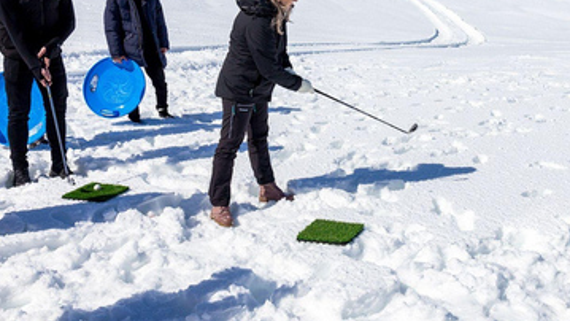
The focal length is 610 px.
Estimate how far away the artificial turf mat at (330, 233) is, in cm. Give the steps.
Opposite edges: (302, 229), (359, 235)
True span ~ 32.3 cm
Span in pixels = sqrt((359 - 302)**2 + (235 - 229)**2) = 57 px
Depth = focal length * true span / span in pixels = 610 * 32.3 / 57 = 345.7 cm
